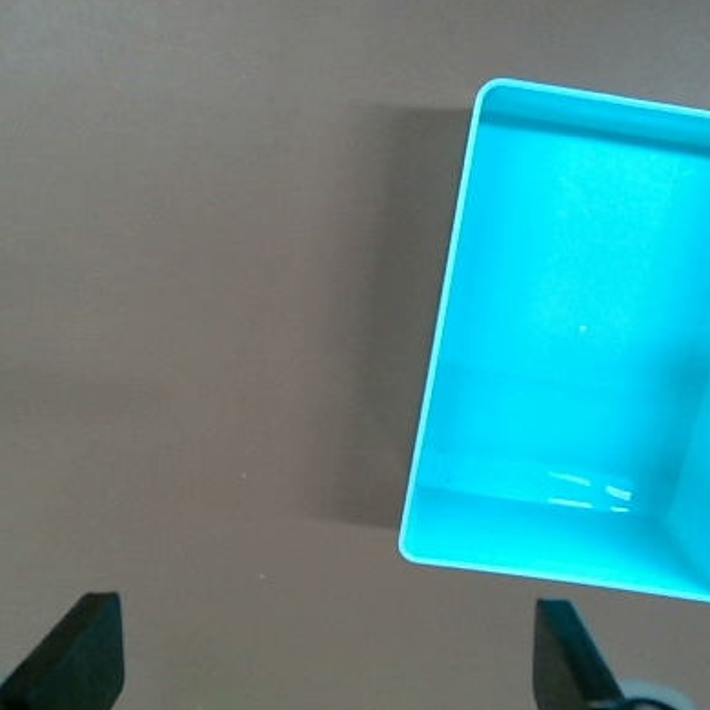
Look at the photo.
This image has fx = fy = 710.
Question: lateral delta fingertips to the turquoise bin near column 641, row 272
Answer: Right 213mm.

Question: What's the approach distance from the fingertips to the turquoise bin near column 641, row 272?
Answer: Approx. 381mm.

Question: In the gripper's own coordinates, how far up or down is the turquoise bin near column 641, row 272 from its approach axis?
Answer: Up 81mm.

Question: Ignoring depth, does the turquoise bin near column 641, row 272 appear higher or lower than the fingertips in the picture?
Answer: Higher.

